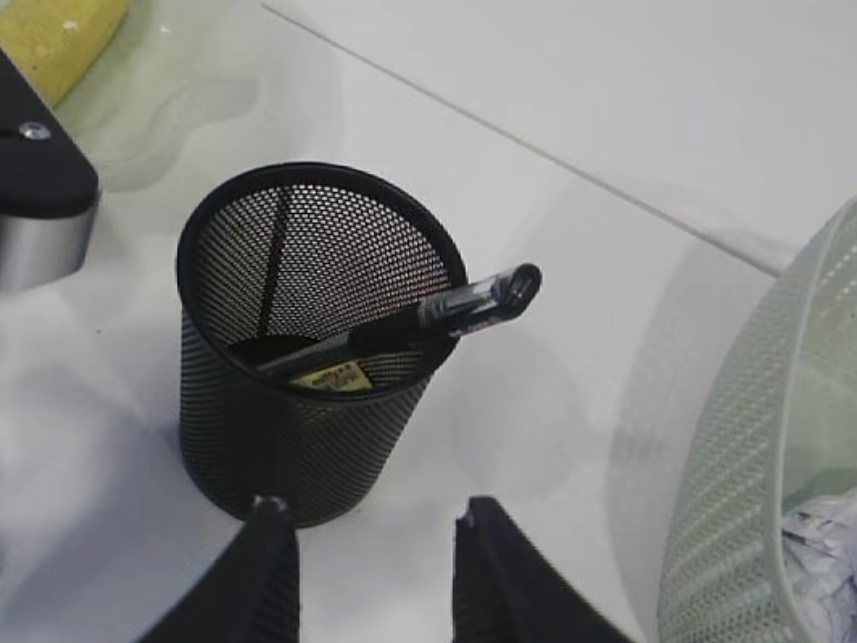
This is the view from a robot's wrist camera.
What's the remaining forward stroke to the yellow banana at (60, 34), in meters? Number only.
0.279
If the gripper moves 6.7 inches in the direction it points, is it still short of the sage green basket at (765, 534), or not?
no
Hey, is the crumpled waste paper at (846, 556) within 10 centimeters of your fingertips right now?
no
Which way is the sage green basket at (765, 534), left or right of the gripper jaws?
right
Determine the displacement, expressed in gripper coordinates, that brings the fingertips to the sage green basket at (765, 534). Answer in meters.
right by 0.111, down by 0.065, forward by 0.080
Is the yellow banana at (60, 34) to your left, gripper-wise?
yes
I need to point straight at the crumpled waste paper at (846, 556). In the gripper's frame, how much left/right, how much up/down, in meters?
right by 0.174, down by 0.114
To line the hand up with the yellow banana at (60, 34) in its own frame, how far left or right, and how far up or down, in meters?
left by 0.132, up by 0.057
